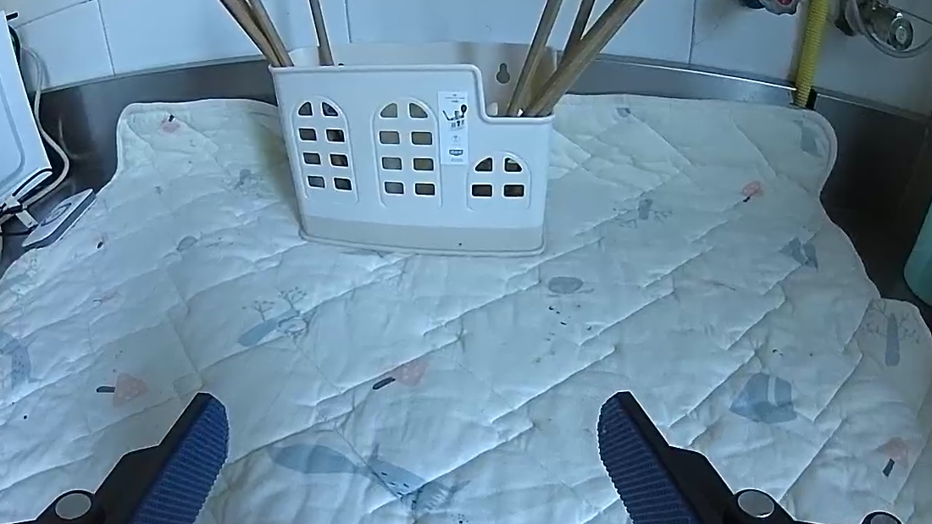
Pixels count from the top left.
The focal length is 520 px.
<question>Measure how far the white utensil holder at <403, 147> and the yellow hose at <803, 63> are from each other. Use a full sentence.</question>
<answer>The real-world distance between the white utensil holder at <403, 147> and the yellow hose at <803, 63> is approximately 396mm.</answer>
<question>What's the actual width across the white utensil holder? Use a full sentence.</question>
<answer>The width across the white utensil holder works out to 187mm.</answer>
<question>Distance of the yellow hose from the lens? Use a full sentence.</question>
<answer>The z-distance from the camera to the yellow hose is 366mm.</answer>
